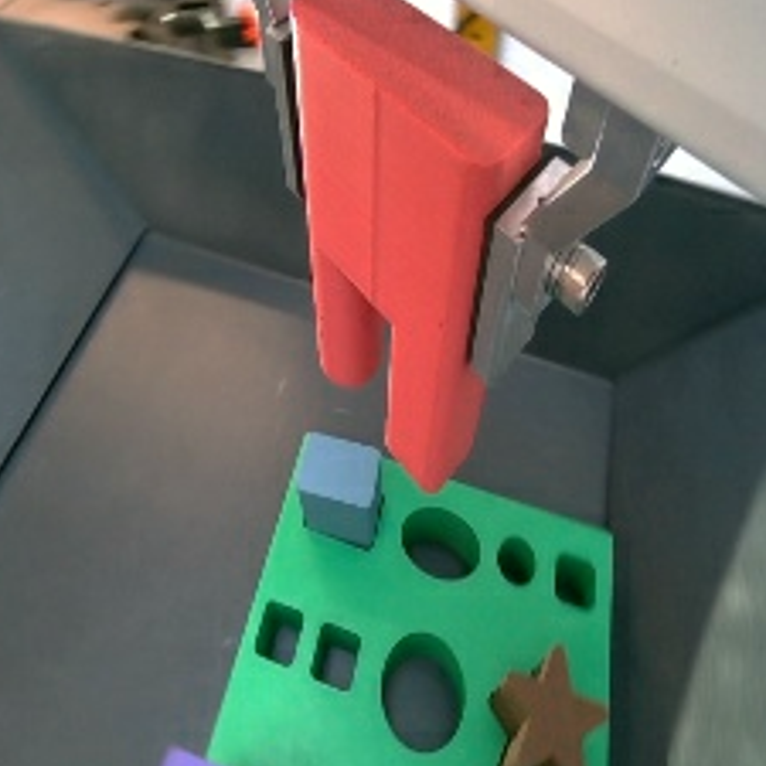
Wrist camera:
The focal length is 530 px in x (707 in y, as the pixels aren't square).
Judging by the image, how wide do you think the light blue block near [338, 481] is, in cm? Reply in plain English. The width of the light blue block near [338, 481] is 5.3 centimetres.
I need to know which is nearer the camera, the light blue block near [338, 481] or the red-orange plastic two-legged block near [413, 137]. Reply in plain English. Of the light blue block near [338, 481] and the red-orange plastic two-legged block near [413, 137], the camera is closer to the red-orange plastic two-legged block.
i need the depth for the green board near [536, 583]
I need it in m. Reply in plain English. From the lens, the green board near [536, 583] is about 0.357 metres away.
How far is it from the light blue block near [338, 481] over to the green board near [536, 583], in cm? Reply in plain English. The direct distance between the light blue block near [338, 481] and the green board near [536, 583] works out to 14.4 centimetres.
